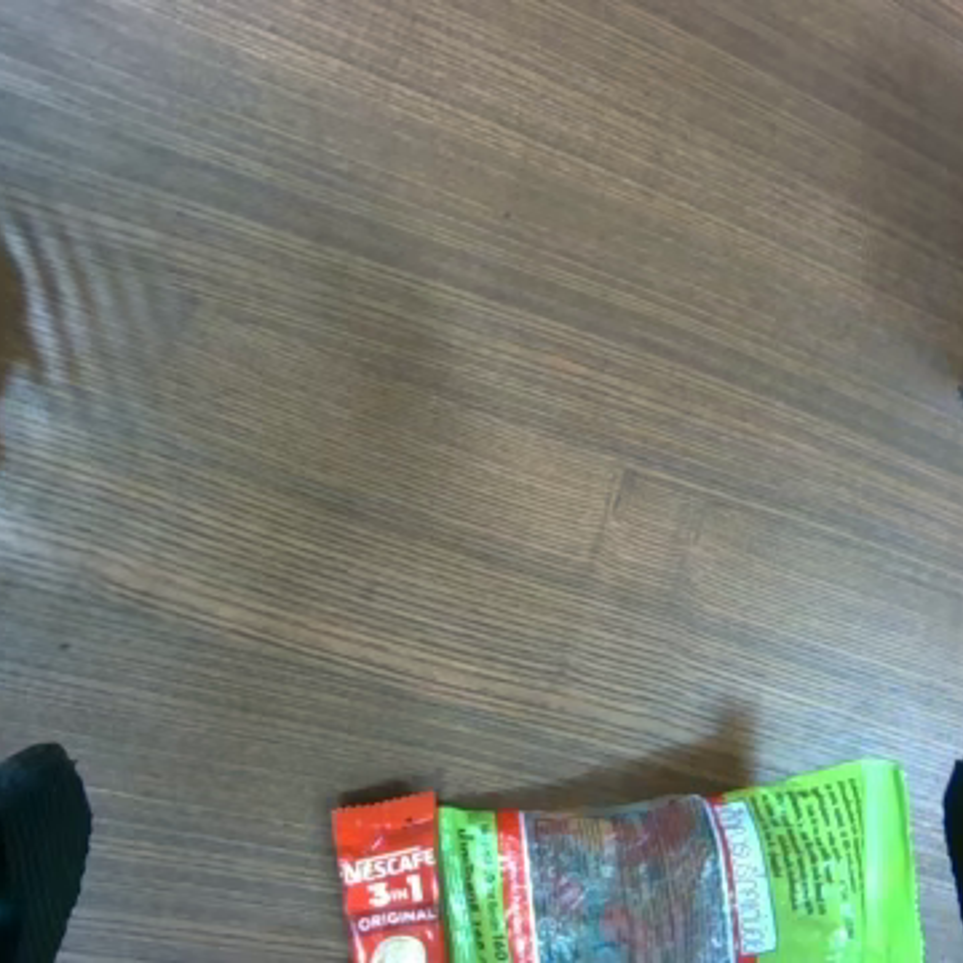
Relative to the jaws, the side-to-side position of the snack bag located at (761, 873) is 7.9 centimetres to the right.
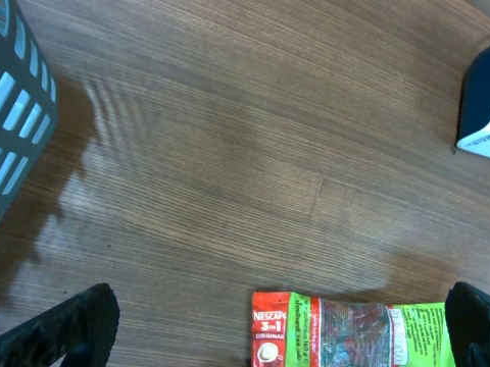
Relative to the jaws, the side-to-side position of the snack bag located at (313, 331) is 2.8 centimetres to the right.
